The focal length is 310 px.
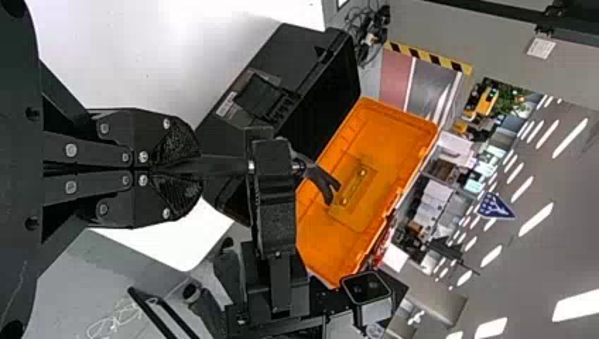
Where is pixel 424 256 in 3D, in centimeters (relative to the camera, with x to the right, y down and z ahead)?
(376.5, 266.6, 920.6)

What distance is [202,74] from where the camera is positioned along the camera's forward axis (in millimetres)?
486

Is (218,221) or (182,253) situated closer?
(182,253)

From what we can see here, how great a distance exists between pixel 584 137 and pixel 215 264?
7.11 metres

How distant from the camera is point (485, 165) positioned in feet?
34.37

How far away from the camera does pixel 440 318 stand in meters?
7.64

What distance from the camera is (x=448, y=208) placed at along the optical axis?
380.41 inches

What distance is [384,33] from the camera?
2557 mm

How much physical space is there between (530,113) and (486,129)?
1393 mm

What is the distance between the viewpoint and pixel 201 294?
204.3cm

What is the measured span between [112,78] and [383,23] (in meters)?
2.54

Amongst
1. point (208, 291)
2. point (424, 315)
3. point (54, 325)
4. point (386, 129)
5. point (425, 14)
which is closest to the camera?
point (386, 129)

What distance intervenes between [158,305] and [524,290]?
5513mm

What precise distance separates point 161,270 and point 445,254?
8.10 metres

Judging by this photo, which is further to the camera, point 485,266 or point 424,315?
point 424,315

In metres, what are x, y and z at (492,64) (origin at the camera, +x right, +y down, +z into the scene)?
(1.464, -0.791, 2.308)

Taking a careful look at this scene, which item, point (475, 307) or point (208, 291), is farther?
point (475, 307)

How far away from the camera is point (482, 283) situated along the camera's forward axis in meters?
6.61

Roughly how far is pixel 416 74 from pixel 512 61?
6.656 ft

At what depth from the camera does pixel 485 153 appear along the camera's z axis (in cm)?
1094.1

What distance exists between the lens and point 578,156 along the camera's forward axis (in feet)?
18.28

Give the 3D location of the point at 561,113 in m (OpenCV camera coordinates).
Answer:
(6.757, -1.408, 7.830)

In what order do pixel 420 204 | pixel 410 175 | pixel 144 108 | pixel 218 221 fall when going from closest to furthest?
1. pixel 144 108
2. pixel 410 175
3. pixel 218 221
4. pixel 420 204
